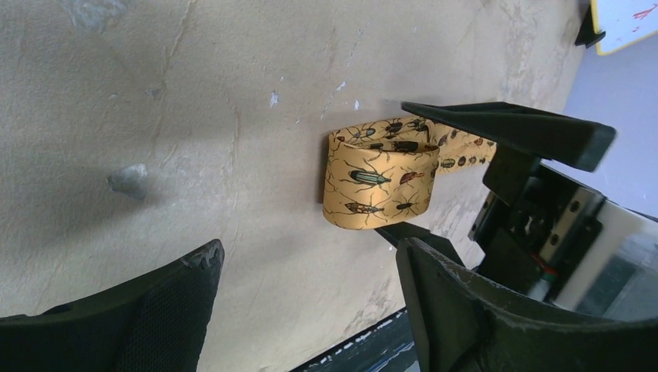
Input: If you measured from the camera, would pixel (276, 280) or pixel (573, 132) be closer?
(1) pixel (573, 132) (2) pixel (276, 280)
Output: 1
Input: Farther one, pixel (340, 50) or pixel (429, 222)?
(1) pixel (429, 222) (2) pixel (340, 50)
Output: 1
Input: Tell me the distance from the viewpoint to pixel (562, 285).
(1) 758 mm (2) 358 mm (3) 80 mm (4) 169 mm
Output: 4
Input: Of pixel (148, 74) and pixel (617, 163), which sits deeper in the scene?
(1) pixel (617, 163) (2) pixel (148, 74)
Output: 1
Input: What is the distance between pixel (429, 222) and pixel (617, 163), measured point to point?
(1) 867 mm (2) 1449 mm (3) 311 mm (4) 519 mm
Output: 4
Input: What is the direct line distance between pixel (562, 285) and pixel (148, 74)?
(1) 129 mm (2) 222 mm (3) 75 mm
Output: 2
